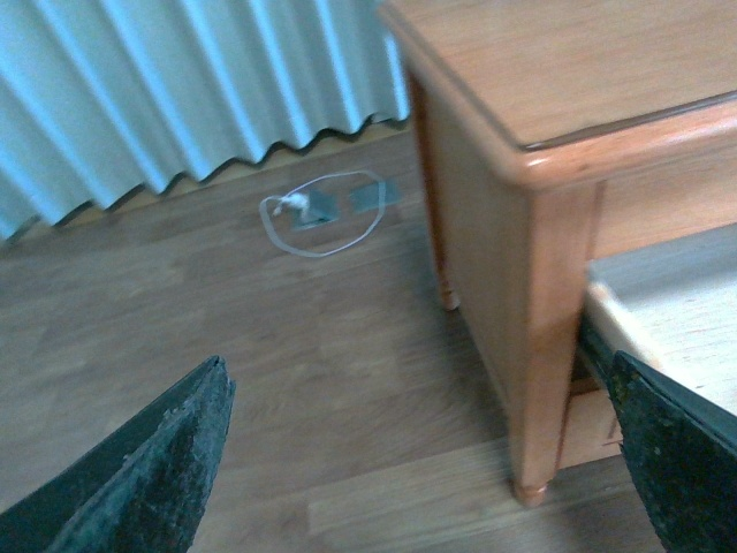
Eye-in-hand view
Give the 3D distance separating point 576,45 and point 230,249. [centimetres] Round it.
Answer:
Estimated: 98cm.
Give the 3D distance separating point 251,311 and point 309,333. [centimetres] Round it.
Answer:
Estimated: 16cm.
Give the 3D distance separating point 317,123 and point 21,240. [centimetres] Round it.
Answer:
Estimated: 102cm.
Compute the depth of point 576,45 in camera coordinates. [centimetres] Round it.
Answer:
It's 31cm away.
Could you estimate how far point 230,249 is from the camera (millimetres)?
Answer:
Somewhere near 1158mm.
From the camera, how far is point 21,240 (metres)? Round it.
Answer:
Point 21,240 sits about 1.46m away.
